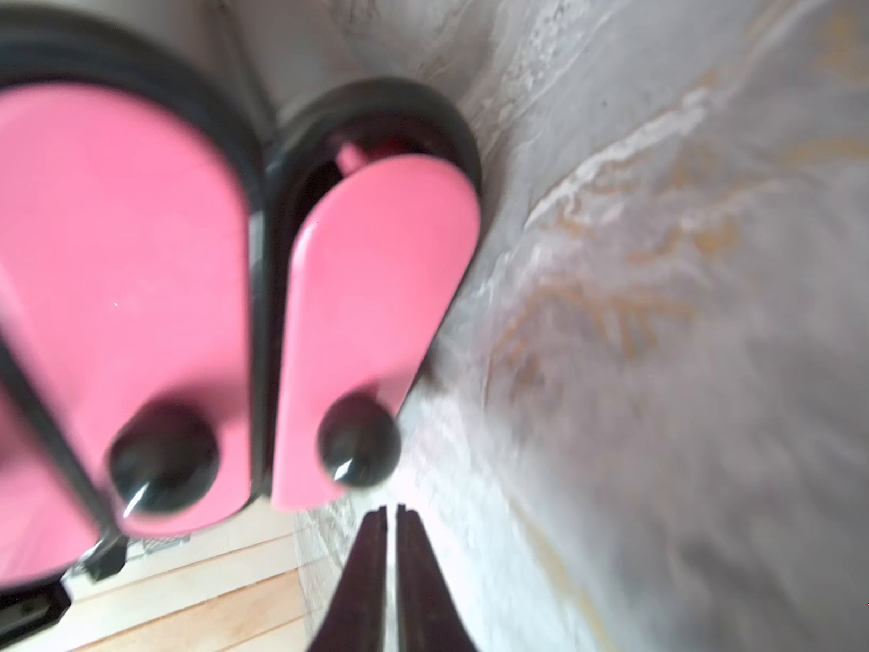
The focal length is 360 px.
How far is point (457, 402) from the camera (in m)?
0.14
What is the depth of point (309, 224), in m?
0.08
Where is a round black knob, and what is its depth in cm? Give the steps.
Pixel: (358, 438)
Endpoints: (318, 440), (400, 440)
Size in the image = 400 - 318 = 82 px
Physical size ≈ 2.7 cm
Depth = focal length * physical size / size in the image = 360 * 2.7 / 82 = 11.9 cm
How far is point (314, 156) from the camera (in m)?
0.08
